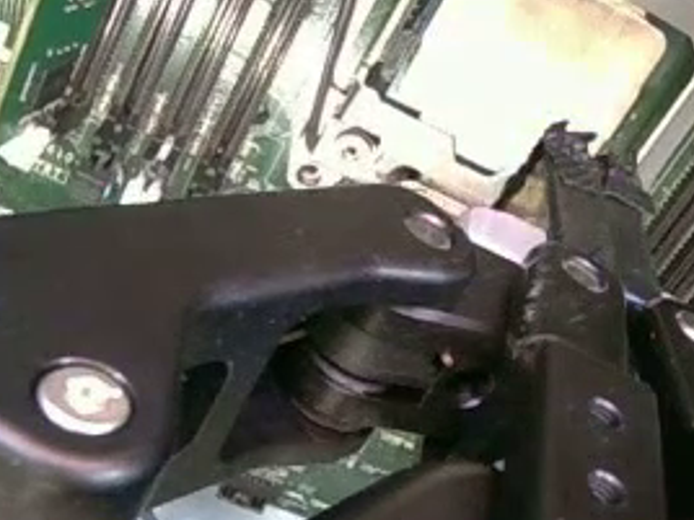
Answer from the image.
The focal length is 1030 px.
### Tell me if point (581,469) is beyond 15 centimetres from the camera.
No

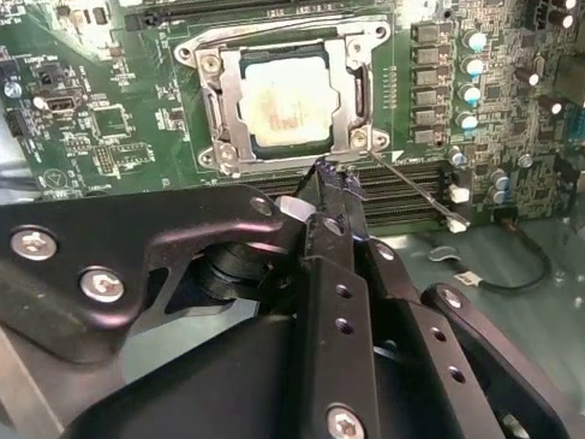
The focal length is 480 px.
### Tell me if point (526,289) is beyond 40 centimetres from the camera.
No

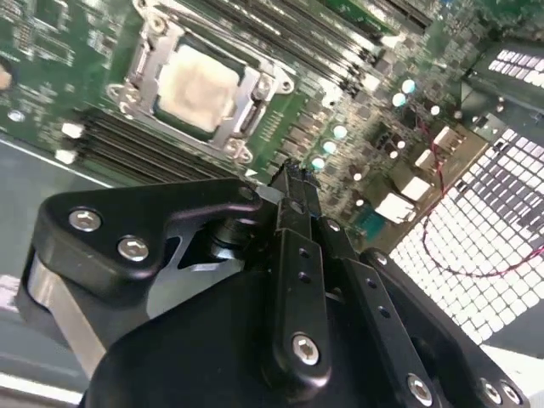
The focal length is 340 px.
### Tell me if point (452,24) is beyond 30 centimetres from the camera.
No

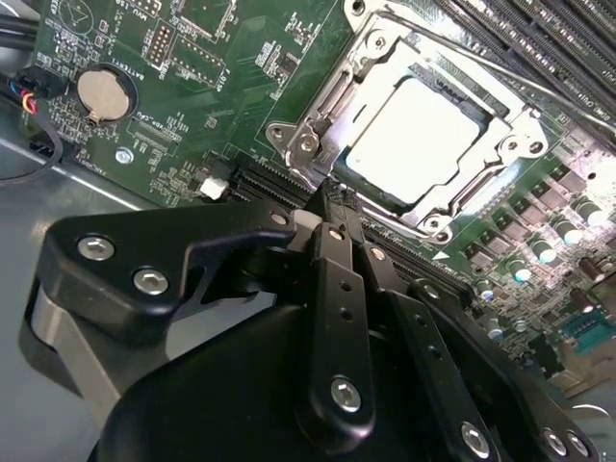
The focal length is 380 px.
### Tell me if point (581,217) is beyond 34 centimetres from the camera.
No

